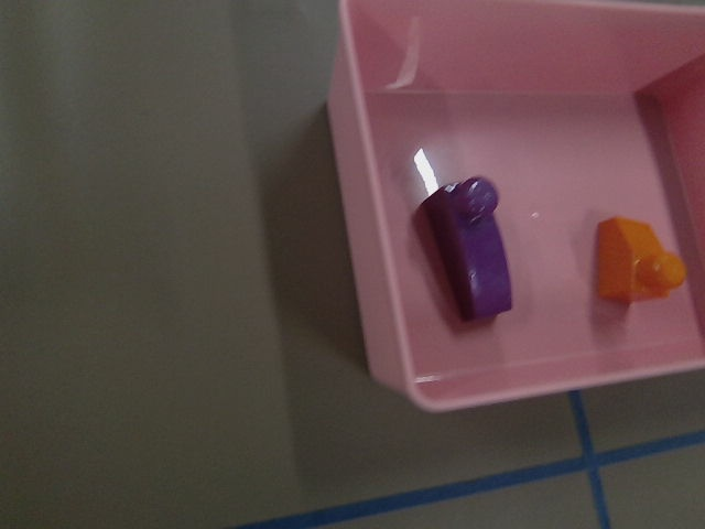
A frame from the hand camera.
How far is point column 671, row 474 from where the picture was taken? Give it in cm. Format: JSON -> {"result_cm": 38.8}
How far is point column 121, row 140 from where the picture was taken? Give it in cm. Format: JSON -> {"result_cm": 34.2}
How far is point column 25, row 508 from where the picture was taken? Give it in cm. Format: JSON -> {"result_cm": 29.0}
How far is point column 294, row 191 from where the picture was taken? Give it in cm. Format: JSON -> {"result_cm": 36.1}
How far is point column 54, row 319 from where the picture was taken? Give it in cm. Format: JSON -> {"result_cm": 31.2}
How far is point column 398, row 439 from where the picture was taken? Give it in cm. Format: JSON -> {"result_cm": 34.6}
